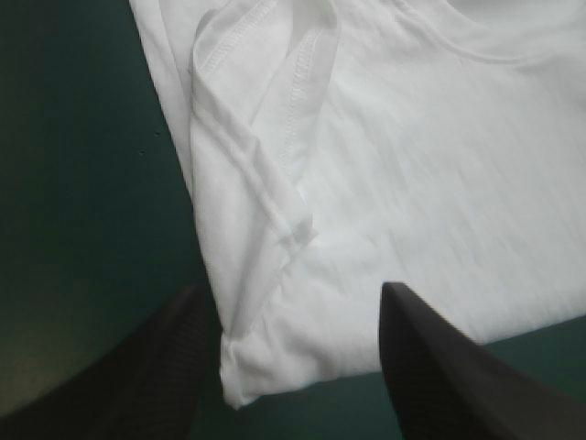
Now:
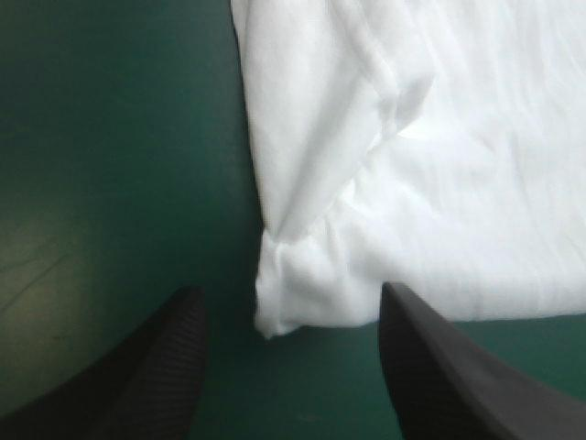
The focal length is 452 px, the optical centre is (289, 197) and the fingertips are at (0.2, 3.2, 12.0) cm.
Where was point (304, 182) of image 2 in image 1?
[241, 298]
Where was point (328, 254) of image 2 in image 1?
[266, 342]
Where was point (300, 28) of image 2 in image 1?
[227, 196]
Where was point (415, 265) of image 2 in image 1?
[328, 340]
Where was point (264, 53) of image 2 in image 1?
[206, 214]
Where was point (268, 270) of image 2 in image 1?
[226, 361]
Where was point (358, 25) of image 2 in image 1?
[260, 192]
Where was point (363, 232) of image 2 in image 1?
[289, 322]
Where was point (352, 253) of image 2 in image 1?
[284, 338]
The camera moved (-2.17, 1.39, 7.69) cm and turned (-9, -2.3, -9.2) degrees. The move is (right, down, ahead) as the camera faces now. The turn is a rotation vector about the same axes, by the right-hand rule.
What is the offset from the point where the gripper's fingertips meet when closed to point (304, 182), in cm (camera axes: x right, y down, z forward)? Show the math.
In image 1: (241, 298)
Lens distortion: small
With the camera's turn undone = (241, 298) rotated by (9, 2.3, 9.2) degrees = (251, 218)
Shift in x = 251 - 304 = -53 px
Pixels from centre = 251 - 289 = -38 px
Depth = (focal length · move right - pixels from centre · move ahead) / shift = (452 · (-2.17) - (-38) · 7.69) / (-53) = (-980.84 - (-292.22)) / (-53) = -688.62 / (-53) = 13.0 cm
Right of the camera = (x - centre x) · depth / focal length = (304 - 289) · 13.0 / 452 = 0.4 cm
Down from the camera = (y - centre y) · depth / focal length = (182 - 197) · 13.0 / 452 = -0.4 cm
Offset = (right, down, depth) - fingertips = (0.4, -0.4, 13.0) - (0.2, 3.2, 12.0) = (0.2, -3.6, 1.0) cm
Would the fingertips close on that exact spot? no
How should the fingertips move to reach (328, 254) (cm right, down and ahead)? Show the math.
In image 1: (266, 342)
Lens distortion: small
With the camera's turn undone = (266, 342) rotated by (9, 2.3, 9.2) degrees = (268, 263)
Shift in x = 268 - 328 = -60 px
Pixels from centre = 268 - 289 = -21 px
Depth = (focal length · move right - pixels from centre · move ahead) / shift = (452 · (-2.17) - (-21) · 7.69) / (-60) = (-980.84 - (-161.49)) / (-60) = -819.35 / (-60) = 13.7 cm
Right of the camera = (x - centre x) · depth / focal length = (328 - 289) · 13.7 / 452 = 1.2 cm
Down from the camera = (y - centre y) · depth / focal length = (254 - 197) · 13.7 / 452 = 1.7 cm
Offset = (right, down, depth) - fingertips = (1.2, 1.7, 13.7) - (0.2, 3.2, 12.0) = (1.0, -1.5, 1.7) cm
Would the fingertips close on that exact spot? no
